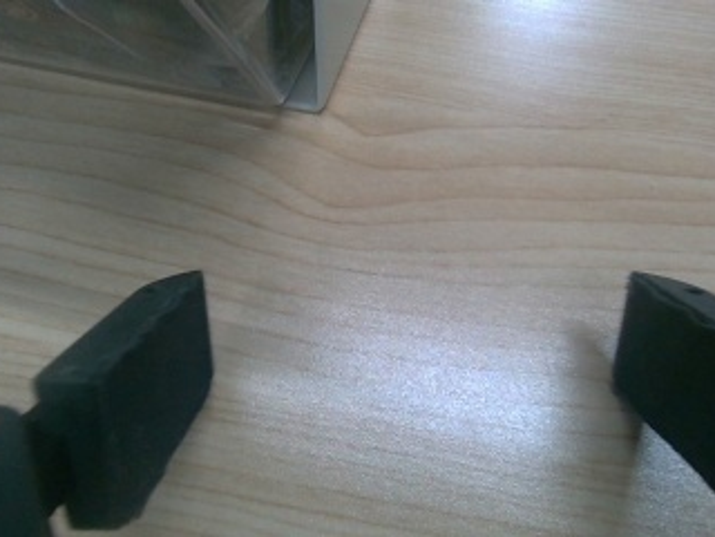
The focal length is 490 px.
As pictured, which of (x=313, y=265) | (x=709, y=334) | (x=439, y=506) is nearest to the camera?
(x=709, y=334)

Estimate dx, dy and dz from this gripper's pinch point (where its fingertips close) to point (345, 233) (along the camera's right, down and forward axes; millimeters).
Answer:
(-15, -15, 5)

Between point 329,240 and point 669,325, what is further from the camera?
point 329,240

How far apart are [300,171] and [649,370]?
0.089 metres

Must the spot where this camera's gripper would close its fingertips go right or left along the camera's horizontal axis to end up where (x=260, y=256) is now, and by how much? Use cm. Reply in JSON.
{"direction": "left", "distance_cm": 3.5}

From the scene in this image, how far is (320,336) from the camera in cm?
10.5

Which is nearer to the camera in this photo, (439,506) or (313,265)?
(439,506)

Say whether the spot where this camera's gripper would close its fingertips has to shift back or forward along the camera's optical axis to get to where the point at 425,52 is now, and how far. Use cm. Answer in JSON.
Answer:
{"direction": "forward", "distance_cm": 3.4}

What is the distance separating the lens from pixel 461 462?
93mm

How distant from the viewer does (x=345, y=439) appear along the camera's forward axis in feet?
0.314

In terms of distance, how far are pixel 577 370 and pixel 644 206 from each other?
48 millimetres

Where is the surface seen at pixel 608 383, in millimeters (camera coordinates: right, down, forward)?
(52, 24, 99)

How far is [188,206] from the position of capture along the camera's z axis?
12.2cm

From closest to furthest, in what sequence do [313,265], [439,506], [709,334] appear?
[709,334] → [439,506] → [313,265]

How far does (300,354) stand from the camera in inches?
4.09

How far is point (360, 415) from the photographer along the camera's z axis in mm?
98

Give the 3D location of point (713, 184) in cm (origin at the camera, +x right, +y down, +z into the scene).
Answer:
(9.1, -2.1, 12.1)

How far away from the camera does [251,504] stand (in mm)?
91

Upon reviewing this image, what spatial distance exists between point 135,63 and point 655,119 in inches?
5.58

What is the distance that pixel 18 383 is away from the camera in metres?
0.102

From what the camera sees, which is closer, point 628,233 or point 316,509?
point 316,509

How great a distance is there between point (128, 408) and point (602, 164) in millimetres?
121

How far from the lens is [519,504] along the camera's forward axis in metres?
0.090

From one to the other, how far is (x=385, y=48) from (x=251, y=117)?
0.047 metres

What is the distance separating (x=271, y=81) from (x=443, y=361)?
7.8cm

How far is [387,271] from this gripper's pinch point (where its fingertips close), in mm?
7

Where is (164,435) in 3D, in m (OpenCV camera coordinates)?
(-0.029, 0.025, 0.072)
